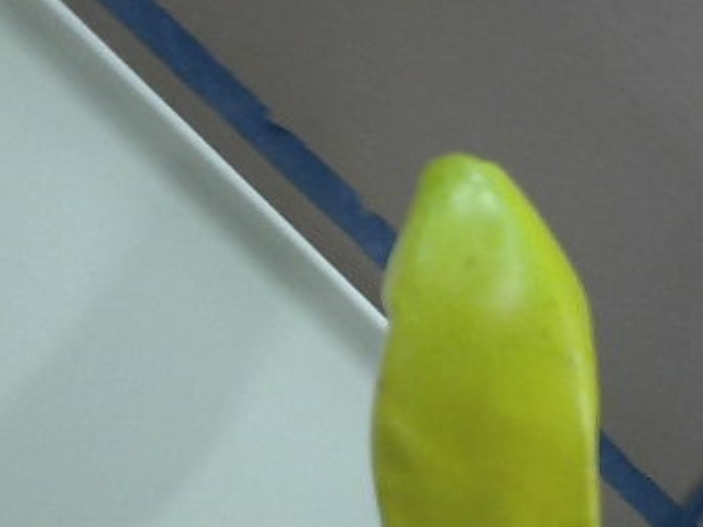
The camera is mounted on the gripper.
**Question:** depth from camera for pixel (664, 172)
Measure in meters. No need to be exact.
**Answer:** It's 0.28m away.

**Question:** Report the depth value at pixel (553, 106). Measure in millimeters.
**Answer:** Roughly 265mm.

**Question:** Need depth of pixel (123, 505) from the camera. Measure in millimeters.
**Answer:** Somewhere near 244mm.

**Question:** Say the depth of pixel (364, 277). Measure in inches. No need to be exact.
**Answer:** I'd estimate 10in.

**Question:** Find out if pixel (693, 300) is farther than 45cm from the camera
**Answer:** No

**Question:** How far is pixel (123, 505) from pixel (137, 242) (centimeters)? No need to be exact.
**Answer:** 6cm

